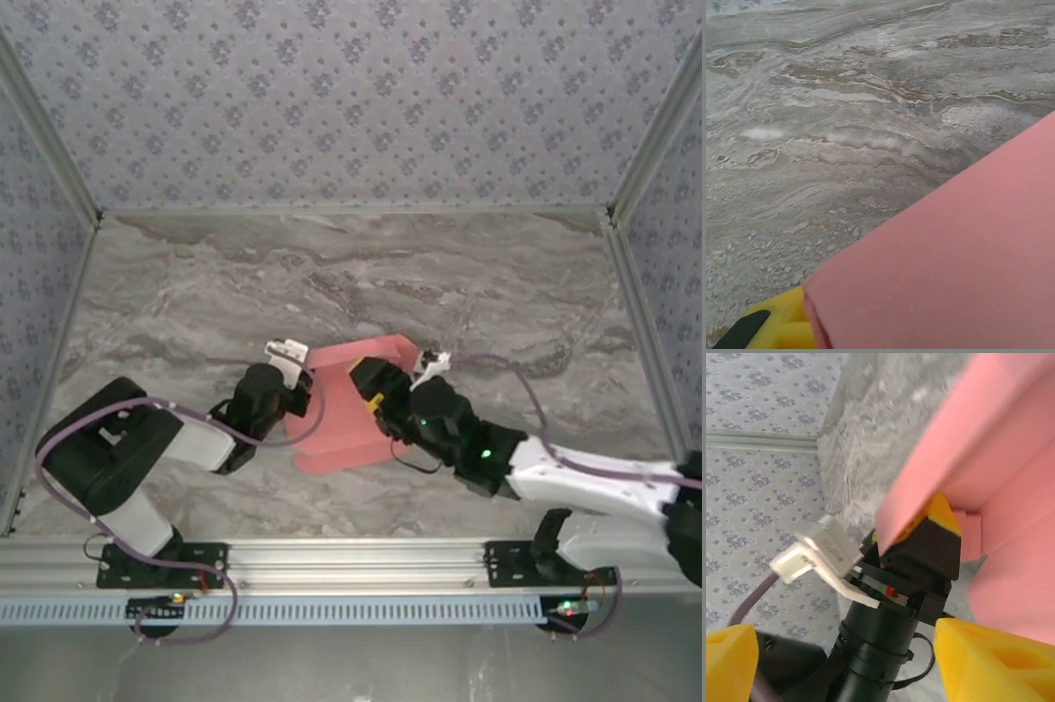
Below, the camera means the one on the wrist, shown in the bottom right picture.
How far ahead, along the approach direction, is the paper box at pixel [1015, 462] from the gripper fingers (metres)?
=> To be level with the paper box at pixel [1015, 462], the gripper must still advance 0.139 m.
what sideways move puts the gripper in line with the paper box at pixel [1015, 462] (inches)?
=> To be in line with the paper box at pixel [1015, 462], the fingertips should slide 5.0 in right.
